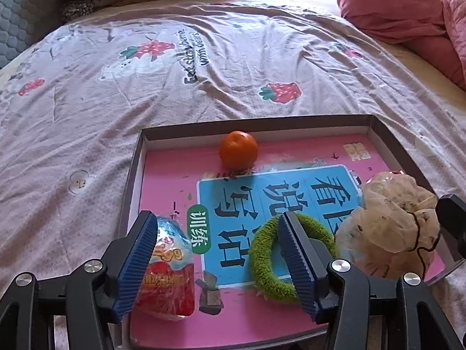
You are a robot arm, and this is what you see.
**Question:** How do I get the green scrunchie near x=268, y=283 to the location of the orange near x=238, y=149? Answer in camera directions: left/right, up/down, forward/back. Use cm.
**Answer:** Left by 1.5 centimeters; up by 9.4 centimeters; forward by 9.4 centimeters

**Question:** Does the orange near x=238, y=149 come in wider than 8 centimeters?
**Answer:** No

